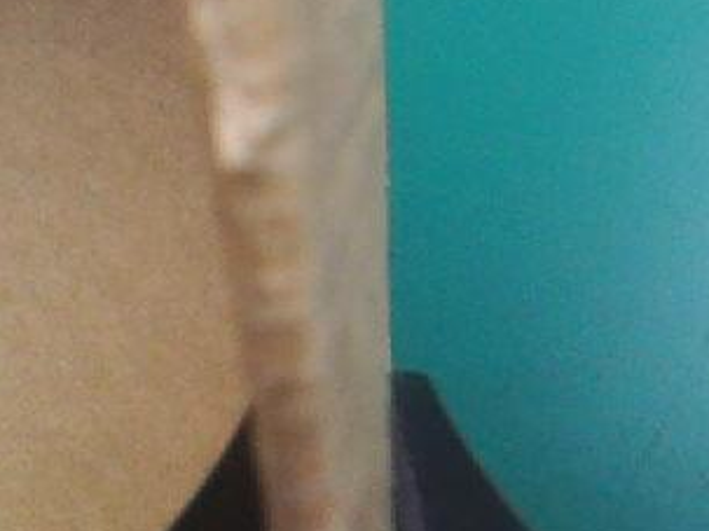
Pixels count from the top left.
How far is the spot at pixel (529, 167) from the spot at pixel (574, 478)?
[A] 10.9 centimetres [B] 5.6 centimetres
Answer:
[A] 10.9 centimetres
Length of the straight line joining the spot at pixel (417, 90) and the spot at pixel (527, 211)?
[A] 7.0 centimetres [B] 14.7 centimetres
Answer:
[A] 7.0 centimetres
Report the point-to-point distance between the spot at pixel (611, 237) and the spot at pixel (707, 525).
[A] 4.4 centimetres [B] 9.6 centimetres
Answer:
[B] 9.6 centimetres
am i right that the spot at pixel (707, 525) is further from camera than the spot at pixel (529, 167)
[A] No [B] Yes
Answer:
[A] No
